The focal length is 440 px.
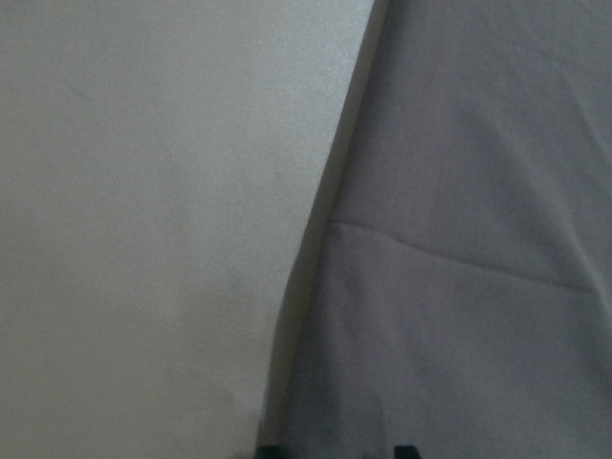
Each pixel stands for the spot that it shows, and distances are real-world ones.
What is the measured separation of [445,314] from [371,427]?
5.8cm

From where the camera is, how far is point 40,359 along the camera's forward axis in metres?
0.13

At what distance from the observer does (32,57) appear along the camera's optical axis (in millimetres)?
137

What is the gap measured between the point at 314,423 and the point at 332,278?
5.3 centimetres

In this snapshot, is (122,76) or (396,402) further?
(396,402)

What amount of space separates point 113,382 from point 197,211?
61 mm

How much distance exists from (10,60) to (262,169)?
0.09 metres

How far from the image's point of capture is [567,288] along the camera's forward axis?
0.753 ft

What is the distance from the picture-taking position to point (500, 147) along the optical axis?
0.22 meters

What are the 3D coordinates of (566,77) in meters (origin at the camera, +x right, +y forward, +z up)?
(0.143, 0.243, 0.085)

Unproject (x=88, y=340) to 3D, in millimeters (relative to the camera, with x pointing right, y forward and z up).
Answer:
(-67, 137, -34)

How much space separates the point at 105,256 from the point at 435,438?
0.488ft

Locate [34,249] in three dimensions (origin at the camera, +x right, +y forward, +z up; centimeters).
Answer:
(-8.1, 13.3, -0.5)

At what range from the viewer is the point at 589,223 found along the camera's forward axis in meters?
0.24

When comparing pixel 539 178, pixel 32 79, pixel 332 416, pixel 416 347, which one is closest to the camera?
pixel 32 79

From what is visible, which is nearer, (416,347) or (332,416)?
(332,416)

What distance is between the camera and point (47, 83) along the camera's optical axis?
0.452 feet

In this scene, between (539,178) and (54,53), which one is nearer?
(54,53)

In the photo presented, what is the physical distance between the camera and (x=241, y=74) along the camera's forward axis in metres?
0.17

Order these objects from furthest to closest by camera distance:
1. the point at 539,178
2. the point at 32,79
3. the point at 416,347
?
the point at 539,178, the point at 416,347, the point at 32,79

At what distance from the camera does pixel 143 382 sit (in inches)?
5.61

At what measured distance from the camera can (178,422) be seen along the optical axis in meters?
0.15

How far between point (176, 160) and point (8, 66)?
56 mm
